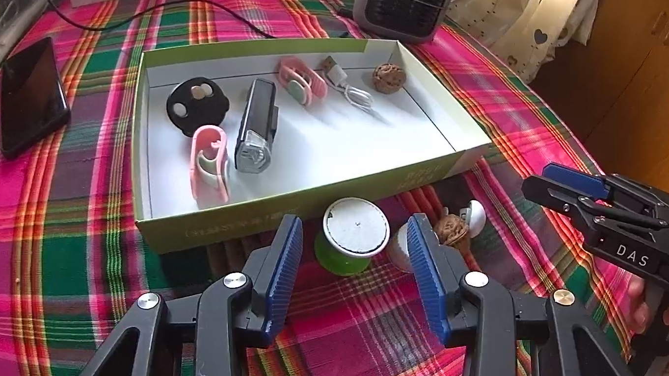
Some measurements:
If the photo were rotated 90 degrees counterclockwise, would the black disc at pixel (196,103) appear above or below the walnut at pixel (388,78)?
Answer: below
Which of the walnut at pixel (388,78) or the black disc at pixel (196,103) would a ball rolled straight from the camera at constant speed hit first, if aimed at each in turn?
Answer: the black disc
Is the walnut at pixel (388,78)'s pixel column index in the image higher than the black disc at pixel (196,103)'s?
Answer: yes
